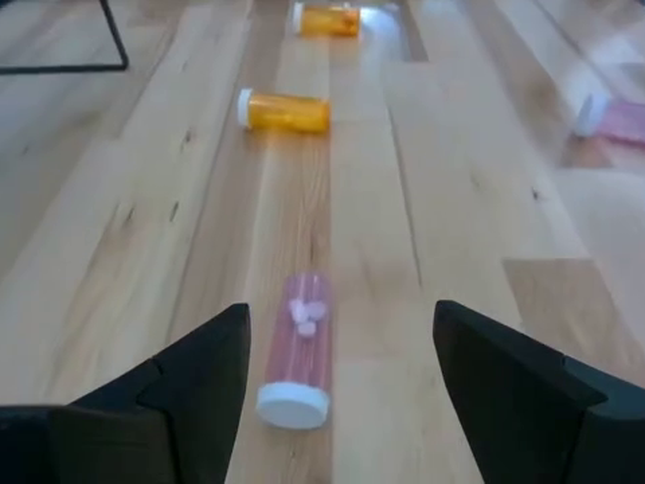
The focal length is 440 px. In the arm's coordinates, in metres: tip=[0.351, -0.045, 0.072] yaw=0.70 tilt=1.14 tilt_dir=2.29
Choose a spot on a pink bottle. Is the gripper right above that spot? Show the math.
Pink bottle: at (292, 408)
Where the gripper would land: (335, 445)
Offset right in the image: about -0.015 m
Offset up in the image: about 0.006 m
Image right, in the arm's axes = (cos(yaw), sin(yaw)) = (cos(0.70), sin(0.70)) = (0.765, 0.644)
Image up, in the arm's axes = (-sin(yaw), cos(yaw)) = (-0.644, 0.765)
Move = offset right * image right + offset up * image up = -0.015 * (0.765, 0.644) + 0.006 * (-0.644, 0.765) = (-0.015, -0.005) m
New position = tip + move = (0.351, -0.045) + (-0.015, -0.005) = (0.336, -0.050) m
Distance to move = sqrt((-0.015)^2 + (-0.005)^2) = 0.016 m
Lined up (within 0.02 m)? 0.016 < 0.02, so yes
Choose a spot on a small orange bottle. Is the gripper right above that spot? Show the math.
Small orange bottle: at (280, 112)
Where the gripper would land: (335, 445)
Offset right in the image: about -0.029 m
Offset up in the image: about 0.218 m
Image right, in the arm's axes = (cos(yaw), sin(yaw)) = (cos(0.70), sin(0.70)) = (0.765, 0.644)
Image up, in the arm's axes = (-sin(yaw), cos(yaw)) = (-0.644, 0.765)
Move = offset right * image right + offset up * image up = -0.029 * (0.765, 0.644) + 0.218 * (-0.644, 0.765) = (-0.163, 0.148) m
New position = tip + move = (0.351, -0.045) + (-0.163, 0.148) = (0.188, 0.103) m
Distance to move = sqrt((-0.163)^2 + 0.148^2) = 0.220 m
Lined up (within 0.02 m)? 0.220 >= 0.02, so no
